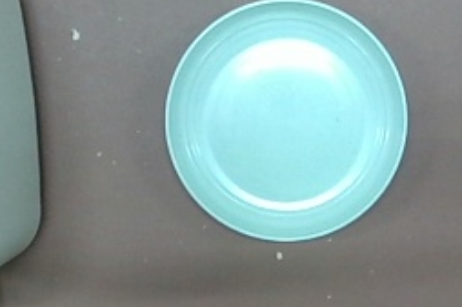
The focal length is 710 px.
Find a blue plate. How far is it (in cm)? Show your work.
Pixel: (284, 108)
Endpoints: (166, 119), (406, 119)
Size in pixels = 406 - 166 = 240 px
Physical size ~ 19.7 cm
Distance from the camera = focal length * physical size / size in pixels = 710 * 19.7 / 240 = 58.3 cm
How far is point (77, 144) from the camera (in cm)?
59.8
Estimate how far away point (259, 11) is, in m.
0.563
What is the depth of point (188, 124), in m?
0.583
